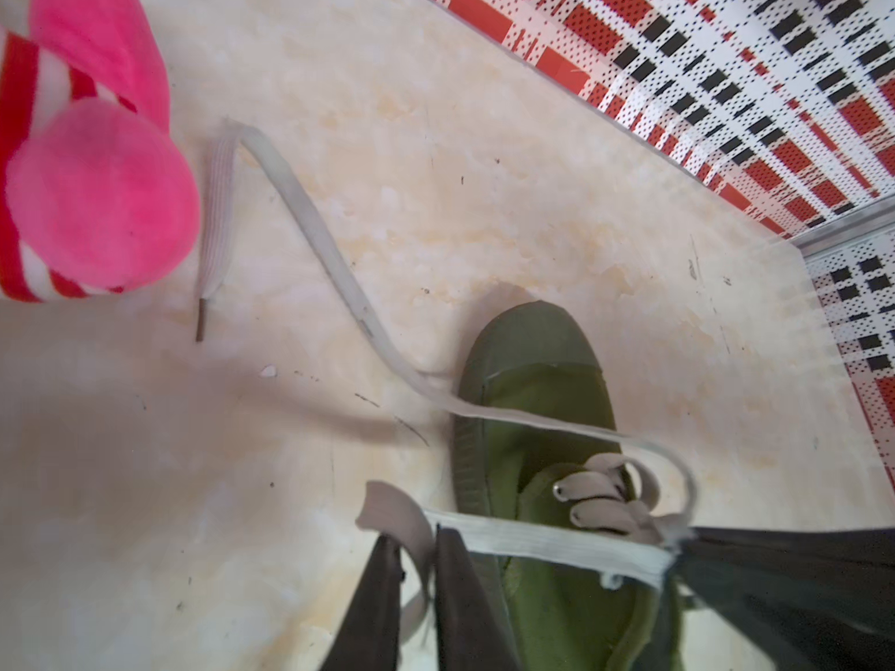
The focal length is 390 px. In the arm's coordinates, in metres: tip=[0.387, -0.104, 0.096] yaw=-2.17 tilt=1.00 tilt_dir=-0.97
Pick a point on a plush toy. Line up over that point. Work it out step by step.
Plush toy: at (26, 189)
Spot straight below the gripper: (416, 552)
Gap right in the image ~ -0.097 m
Gap up in the image ~ 0.072 m
Image right, in the arm's axes = (cos(yaw), sin(yaw)) = (cos(-2.17), sin(-2.17)) = (-0.564, -0.826)
Image up, in the arm's axes = (-sin(yaw), cos(yaw)) = (0.826, -0.564)
Move = gap right * image right + gap up * image up = -0.097 * (-0.564, -0.826) + 0.072 * (0.826, -0.564) = (0.114, 0.040) m
Goal = tip + move = (0.387, -0.104) + (0.114, 0.040) = (0.501, -0.064) m
Length of the move = sqrt(0.114**2 + 0.040**2) = 0.121 m
Already lined up (within 0.02 m)? 0.121 >= 0.02, so no
